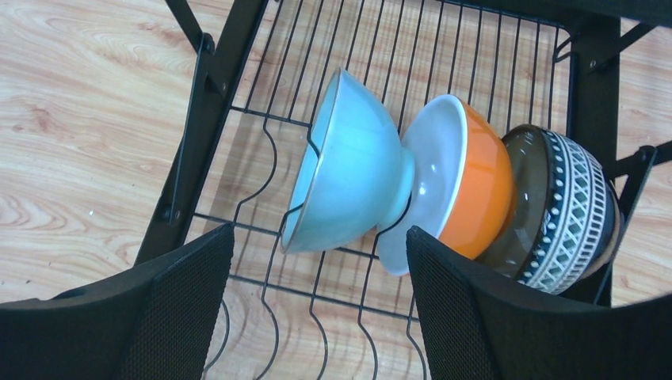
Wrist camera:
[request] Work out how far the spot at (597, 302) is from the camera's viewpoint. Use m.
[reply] It's 0.21 meters away.
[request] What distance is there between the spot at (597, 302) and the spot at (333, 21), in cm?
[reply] roughly 30 centimeters
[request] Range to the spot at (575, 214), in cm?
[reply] The depth is 17 centimeters.
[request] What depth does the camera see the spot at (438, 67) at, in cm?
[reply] It's roughly 31 centimeters from the lens.
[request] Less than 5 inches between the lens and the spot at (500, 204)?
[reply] No
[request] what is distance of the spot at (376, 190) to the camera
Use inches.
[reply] Looks like 7 inches.
